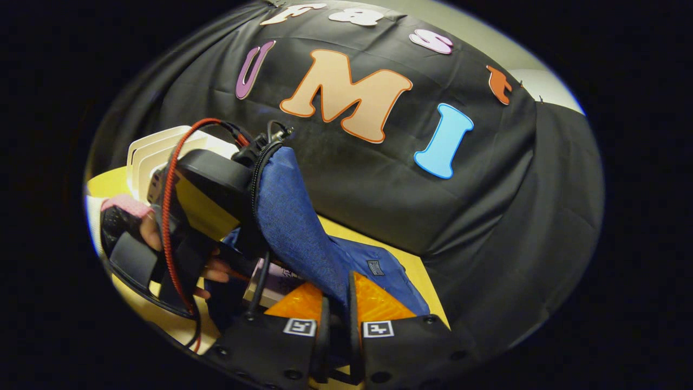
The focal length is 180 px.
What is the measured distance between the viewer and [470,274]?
66.1 centimetres

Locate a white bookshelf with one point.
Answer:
(149, 149)

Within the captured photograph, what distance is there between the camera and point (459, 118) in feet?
1.579

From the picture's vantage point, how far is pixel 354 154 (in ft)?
1.799

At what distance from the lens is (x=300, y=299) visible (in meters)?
0.088

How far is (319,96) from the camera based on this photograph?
1.537 ft

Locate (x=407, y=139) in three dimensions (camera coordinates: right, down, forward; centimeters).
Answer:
(20.1, -22.5, 51.9)

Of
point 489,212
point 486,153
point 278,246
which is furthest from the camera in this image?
point 489,212

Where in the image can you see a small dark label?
(374, 266)

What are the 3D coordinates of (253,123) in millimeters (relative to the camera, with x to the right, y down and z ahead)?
(-351, -322, 526)

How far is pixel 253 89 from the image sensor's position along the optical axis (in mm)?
448

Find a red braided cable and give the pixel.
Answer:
(169,179)

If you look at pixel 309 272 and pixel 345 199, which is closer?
pixel 309 272

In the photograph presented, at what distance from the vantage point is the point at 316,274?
91mm

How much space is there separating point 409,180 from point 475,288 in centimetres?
74.5

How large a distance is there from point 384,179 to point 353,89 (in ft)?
1.181

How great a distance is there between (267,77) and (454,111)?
706 millimetres

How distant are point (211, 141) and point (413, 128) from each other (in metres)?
0.603

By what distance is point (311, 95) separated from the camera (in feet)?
1.532

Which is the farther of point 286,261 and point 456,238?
point 456,238
